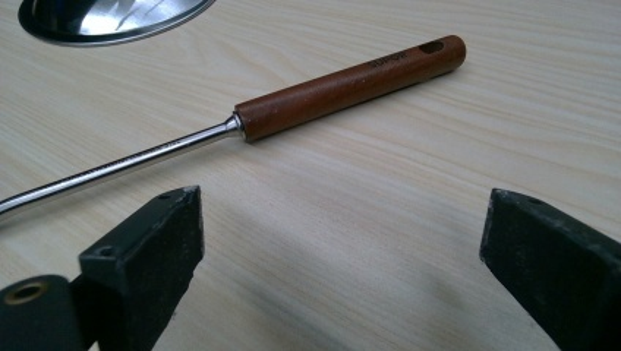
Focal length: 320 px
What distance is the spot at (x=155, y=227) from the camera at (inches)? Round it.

3in.

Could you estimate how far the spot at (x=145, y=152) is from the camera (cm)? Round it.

The depth is 14cm.

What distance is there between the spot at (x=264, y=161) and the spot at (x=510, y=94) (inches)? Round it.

Straight line: 5in.

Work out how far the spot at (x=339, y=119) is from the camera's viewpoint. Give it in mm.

158mm or so.

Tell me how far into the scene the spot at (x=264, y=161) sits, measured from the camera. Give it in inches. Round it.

It's 6in away.

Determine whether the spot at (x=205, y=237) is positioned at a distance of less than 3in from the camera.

no

